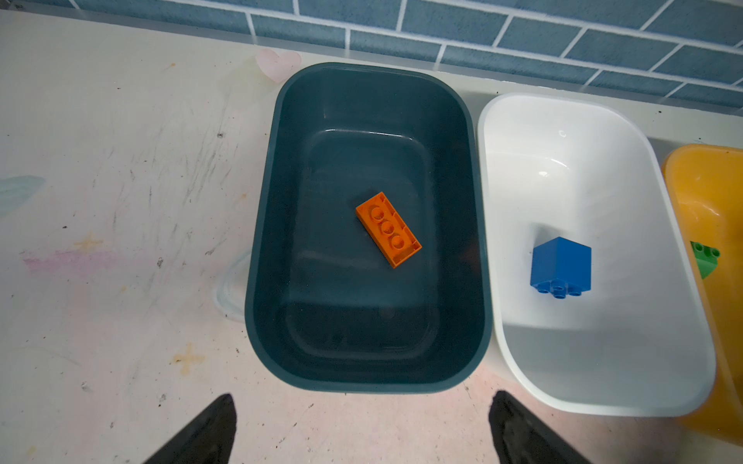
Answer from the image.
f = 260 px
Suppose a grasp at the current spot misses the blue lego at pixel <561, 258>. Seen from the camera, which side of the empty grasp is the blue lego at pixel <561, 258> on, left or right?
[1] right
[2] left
1

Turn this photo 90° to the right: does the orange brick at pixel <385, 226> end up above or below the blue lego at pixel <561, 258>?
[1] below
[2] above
2

